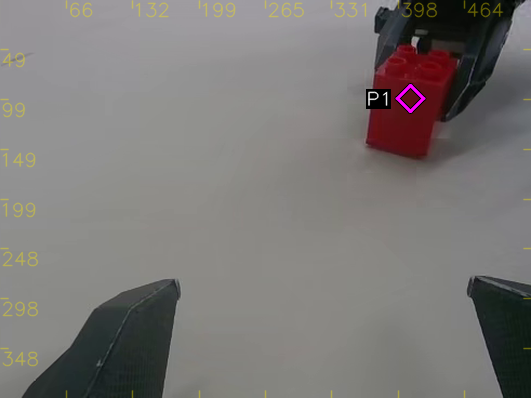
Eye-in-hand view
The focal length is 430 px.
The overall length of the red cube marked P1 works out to 48 millimetres.
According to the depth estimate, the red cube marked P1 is 197 millimetres from the camera.
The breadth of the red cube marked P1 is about 33 millimetres.
